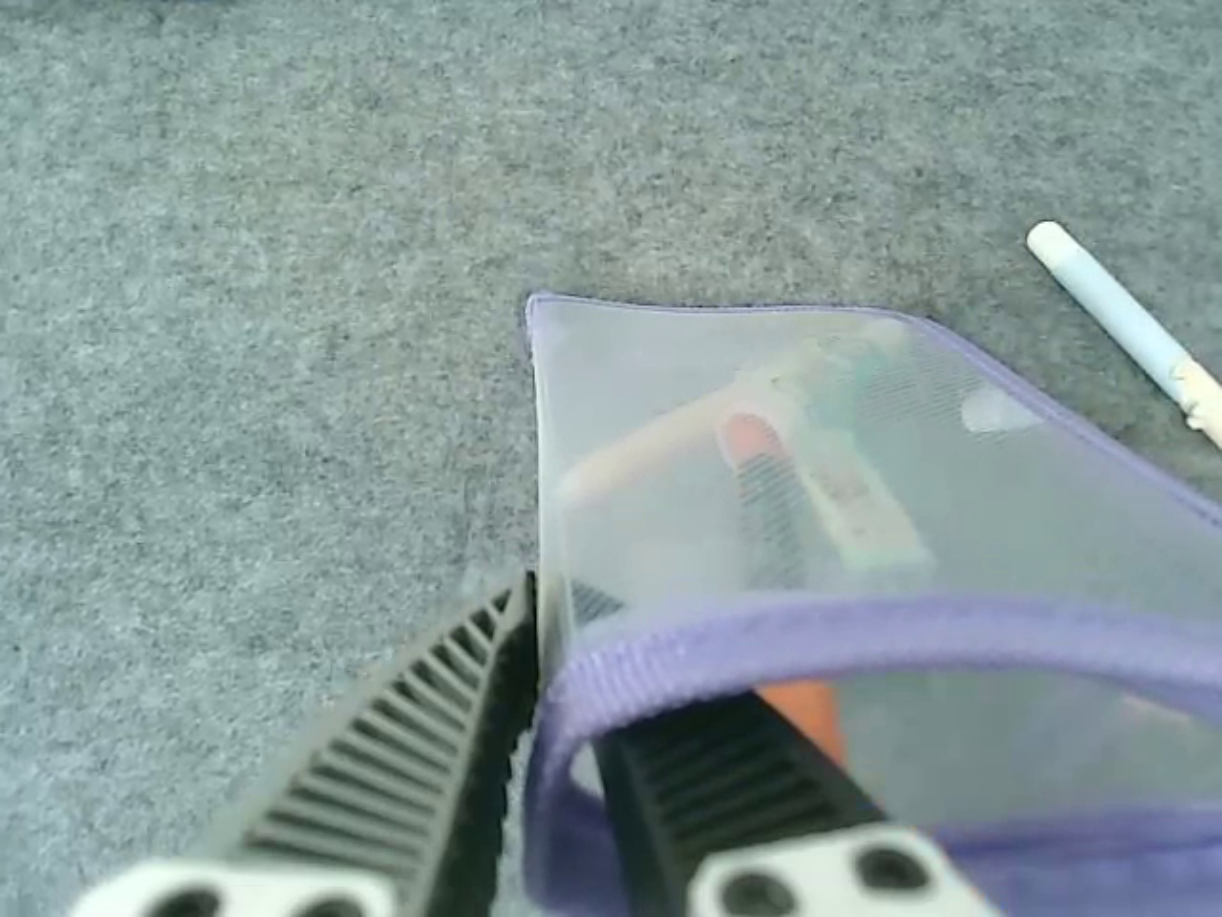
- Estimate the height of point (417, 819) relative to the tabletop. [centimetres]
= 18.9
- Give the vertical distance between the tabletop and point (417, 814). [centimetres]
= 18.9
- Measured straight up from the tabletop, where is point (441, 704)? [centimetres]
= 17.4
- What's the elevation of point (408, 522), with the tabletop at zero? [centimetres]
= 0.0
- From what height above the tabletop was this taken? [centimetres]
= 27.6
